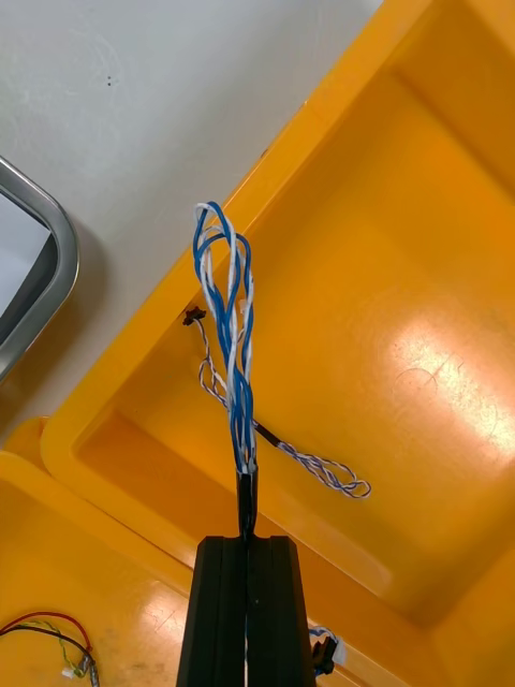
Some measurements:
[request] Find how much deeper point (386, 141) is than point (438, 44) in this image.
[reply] 1.5 inches
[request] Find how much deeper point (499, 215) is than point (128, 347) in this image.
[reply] 2.6 inches
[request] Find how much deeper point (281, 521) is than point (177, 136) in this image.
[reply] 2.1 inches
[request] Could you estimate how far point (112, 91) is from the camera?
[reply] 9.3 inches
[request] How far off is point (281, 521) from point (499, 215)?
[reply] 9.8 inches
